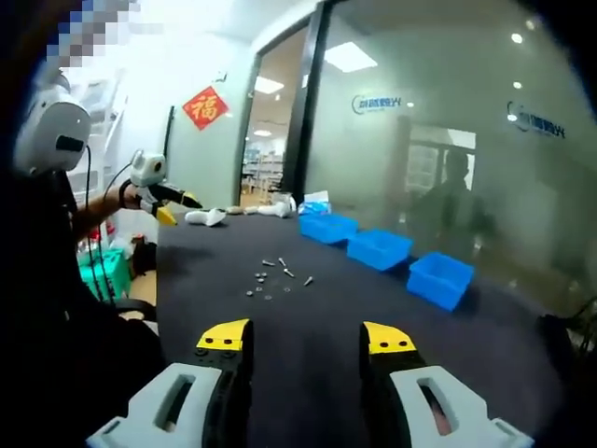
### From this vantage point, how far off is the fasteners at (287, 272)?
363 mm

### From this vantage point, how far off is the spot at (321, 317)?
253 mm

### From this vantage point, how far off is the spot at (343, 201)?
853 mm

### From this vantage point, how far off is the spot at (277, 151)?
1846 mm

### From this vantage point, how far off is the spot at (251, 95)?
1546 mm

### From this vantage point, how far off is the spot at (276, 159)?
1867 mm

